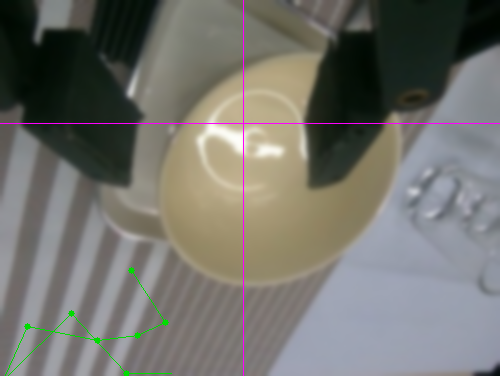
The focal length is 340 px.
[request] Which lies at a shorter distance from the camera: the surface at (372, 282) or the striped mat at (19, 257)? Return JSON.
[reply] {"answer": "striped mat at (19, 257)"}
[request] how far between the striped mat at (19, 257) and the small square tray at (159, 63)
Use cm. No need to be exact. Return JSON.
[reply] {"answer_cm": 15}
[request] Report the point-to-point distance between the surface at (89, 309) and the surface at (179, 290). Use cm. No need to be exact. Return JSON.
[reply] {"answer_cm": 6}
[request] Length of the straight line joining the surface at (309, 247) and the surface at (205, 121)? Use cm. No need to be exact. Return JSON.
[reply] {"answer_cm": 9}
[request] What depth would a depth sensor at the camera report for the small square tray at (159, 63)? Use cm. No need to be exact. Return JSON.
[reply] {"answer_cm": 18}
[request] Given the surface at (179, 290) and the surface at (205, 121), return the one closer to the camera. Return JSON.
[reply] {"answer": "surface at (205, 121)"}
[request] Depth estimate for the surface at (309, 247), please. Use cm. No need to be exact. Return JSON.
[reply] {"answer_cm": 20}
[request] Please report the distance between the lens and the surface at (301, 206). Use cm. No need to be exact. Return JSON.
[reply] {"answer_cm": 21}
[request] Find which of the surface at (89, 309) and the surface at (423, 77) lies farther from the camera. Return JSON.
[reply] {"answer": "surface at (89, 309)"}
